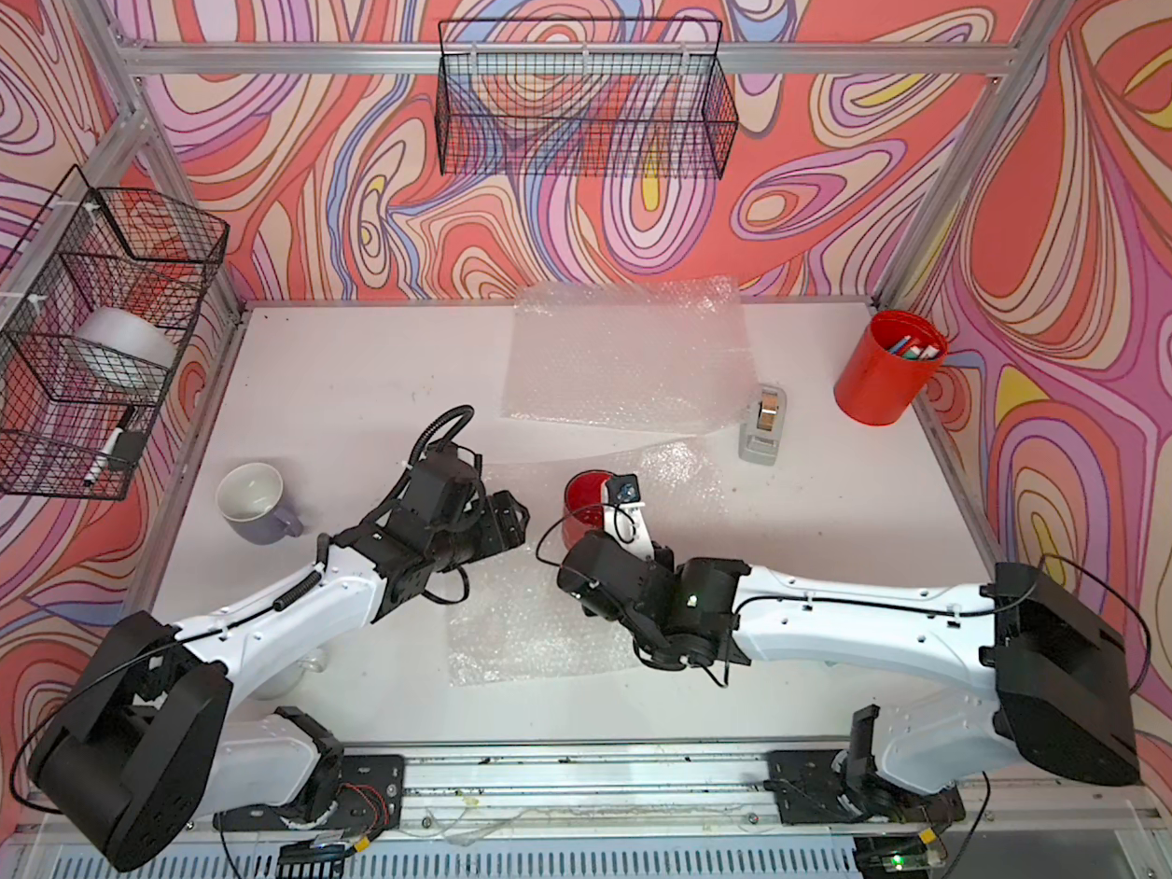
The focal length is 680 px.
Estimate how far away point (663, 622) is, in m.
0.600
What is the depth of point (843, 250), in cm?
119.6
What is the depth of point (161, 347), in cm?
74.7
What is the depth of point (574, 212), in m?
1.135
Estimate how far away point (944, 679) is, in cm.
45.9
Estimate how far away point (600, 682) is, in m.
0.826
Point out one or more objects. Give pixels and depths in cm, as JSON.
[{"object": "lavender ceramic mug", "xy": [250, 497], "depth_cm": 97.9}, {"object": "red pen holder cup", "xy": [884, 379], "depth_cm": 98.8}]
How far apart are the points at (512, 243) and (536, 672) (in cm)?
68.1
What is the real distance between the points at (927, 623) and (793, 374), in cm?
67.6
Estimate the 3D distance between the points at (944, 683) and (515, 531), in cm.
43.4
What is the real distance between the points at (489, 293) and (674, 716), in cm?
74.8
